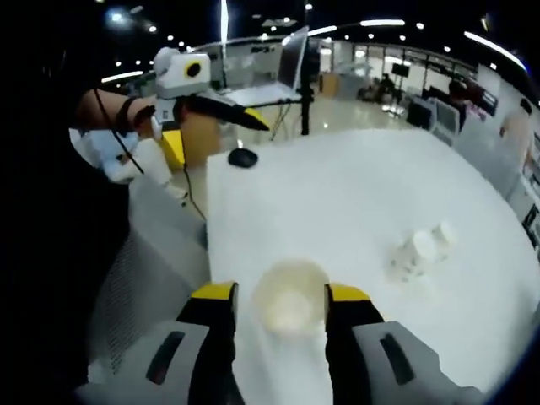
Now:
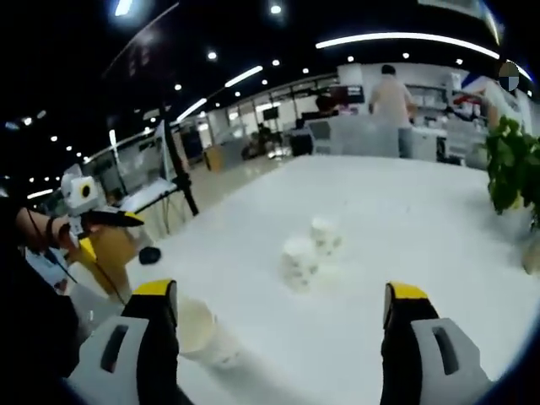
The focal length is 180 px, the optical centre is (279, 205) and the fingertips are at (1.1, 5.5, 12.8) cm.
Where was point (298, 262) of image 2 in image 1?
[418, 261]
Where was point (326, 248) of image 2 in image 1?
[437, 257]
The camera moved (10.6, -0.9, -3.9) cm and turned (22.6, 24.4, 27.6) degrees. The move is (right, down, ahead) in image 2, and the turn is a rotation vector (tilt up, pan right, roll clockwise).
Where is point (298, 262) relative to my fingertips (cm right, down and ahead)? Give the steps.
In image 1: (418, 261)
Lens distortion: too large to triangulate
Depth ≈ 25.7 cm
Right of the camera ≈ 2.8 cm
Down from the camera ≈ 8.5 cm
From the fingertips = (right, down, depth) - fingertips = (2.8, 8.5, 25.7) - (1.1, 5.5, 12.8) = (1.7, 3.0, 12.9) cm
Between the fingers? no
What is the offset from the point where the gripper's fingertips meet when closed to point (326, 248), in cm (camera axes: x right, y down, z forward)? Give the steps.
In image 1: (437, 257)
Lens distortion: too large to triangulate
Depth ≈ 30.6 cm
Right of the camera ≈ 8.5 cm
Down from the camera ≈ 7.6 cm
From the fingertips = (right, down, depth) - fingertips = (8.5, 7.6, 30.6) - (1.1, 5.5, 12.8) = (7.4, 2.1, 17.8) cm
Between the fingers? no
